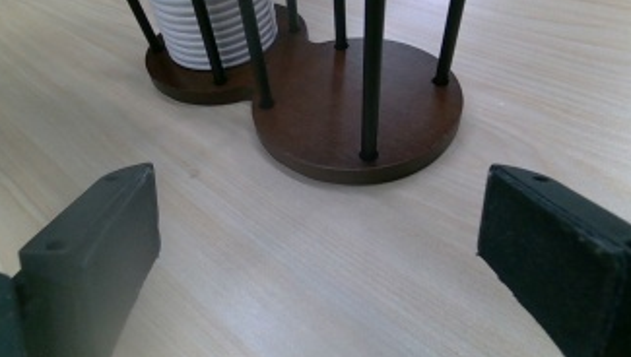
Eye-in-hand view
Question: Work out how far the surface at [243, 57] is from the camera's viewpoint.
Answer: Close to 24.3 cm.

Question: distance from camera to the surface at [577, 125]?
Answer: The camera is 20.9 cm from the surface at [577, 125].

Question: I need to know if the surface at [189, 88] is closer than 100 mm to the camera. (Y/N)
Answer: N

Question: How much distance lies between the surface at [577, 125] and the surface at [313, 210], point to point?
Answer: About 13.3 cm.

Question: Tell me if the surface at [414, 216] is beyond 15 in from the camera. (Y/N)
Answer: N

